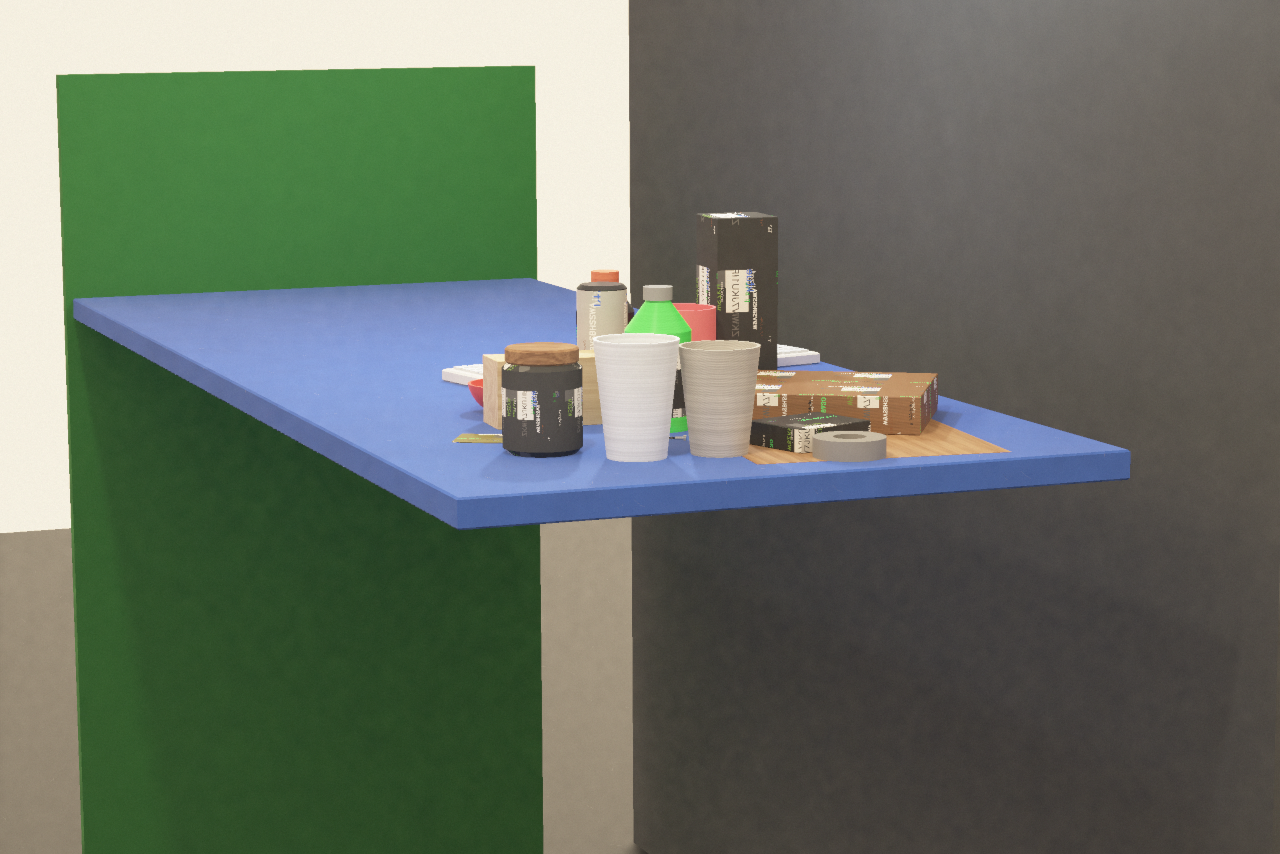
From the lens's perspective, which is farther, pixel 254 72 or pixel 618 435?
pixel 254 72

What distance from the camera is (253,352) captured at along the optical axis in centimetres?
375.8

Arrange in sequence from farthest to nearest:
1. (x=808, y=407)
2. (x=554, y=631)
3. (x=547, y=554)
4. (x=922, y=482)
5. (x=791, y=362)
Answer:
1. (x=547, y=554)
2. (x=554, y=631)
3. (x=791, y=362)
4. (x=808, y=407)
5. (x=922, y=482)

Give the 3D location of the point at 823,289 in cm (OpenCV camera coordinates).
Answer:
(23.9, -17.9, 403.0)

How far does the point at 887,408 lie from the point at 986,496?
583mm

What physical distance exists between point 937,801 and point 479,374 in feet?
2.742

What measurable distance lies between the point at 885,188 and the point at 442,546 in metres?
1.086

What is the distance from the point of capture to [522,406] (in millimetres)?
2953

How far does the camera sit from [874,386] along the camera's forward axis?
3154 mm

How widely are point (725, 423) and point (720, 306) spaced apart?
1.202ft

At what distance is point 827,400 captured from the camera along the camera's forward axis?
10.156 ft

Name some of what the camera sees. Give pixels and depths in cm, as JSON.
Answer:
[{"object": "box", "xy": [740, 277], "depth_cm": 329.3}]

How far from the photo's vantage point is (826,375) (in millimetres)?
3238

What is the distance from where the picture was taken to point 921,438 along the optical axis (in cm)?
306.5

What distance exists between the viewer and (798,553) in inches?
163.65

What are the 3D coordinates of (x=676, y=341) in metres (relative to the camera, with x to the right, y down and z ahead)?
(0.035, -0.081, 2.930)

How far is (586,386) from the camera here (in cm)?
315.8

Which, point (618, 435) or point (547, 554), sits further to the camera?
point (547, 554)
